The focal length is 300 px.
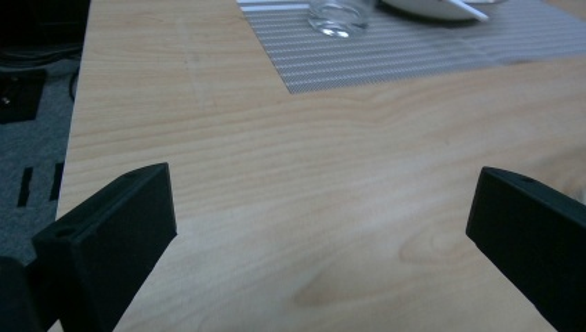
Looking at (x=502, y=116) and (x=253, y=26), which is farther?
(x=253, y=26)

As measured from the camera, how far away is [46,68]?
3.884 feet

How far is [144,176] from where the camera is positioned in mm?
79

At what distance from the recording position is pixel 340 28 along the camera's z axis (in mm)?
295

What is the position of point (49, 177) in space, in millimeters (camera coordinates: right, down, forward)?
(-707, 33, 861)

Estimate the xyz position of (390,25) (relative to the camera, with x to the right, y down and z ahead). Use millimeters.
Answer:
(108, -156, 330)

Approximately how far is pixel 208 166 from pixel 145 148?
0.134 ft

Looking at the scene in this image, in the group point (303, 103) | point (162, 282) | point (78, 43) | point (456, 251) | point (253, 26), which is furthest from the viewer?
point (78, 43)

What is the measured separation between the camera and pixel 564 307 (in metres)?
0.064

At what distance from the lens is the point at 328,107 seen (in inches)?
8.83

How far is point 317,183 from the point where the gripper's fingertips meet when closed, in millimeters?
62

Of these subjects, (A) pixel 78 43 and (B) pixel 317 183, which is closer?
(B) pixel 317 183

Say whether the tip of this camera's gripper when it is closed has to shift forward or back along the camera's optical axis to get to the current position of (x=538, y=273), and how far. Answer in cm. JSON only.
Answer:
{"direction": "back", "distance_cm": 4.3}

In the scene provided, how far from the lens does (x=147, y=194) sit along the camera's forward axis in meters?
0.077

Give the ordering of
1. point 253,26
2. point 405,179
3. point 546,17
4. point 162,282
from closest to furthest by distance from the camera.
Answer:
point 162,282
point 405,179
point 253,26
point 546,17

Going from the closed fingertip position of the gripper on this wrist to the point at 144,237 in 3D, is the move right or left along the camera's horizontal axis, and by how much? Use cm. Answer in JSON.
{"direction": "left", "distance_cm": 4.7}

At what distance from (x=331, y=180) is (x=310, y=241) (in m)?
0.042

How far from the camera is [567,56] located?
320mm

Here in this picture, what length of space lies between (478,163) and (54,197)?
1.002 metres

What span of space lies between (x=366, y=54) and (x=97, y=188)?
0.243 meters

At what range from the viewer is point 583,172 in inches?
7.98

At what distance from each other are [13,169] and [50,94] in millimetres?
357

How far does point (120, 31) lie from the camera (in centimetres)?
27.1

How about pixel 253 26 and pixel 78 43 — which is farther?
pixel 78 43

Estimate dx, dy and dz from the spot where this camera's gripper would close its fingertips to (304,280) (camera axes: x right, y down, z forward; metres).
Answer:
(-0.004, 0.045, 0.024)

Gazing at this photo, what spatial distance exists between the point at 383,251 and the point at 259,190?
7.3 centimetres

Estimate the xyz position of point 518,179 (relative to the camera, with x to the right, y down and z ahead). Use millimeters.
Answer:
(60, 3, 80)
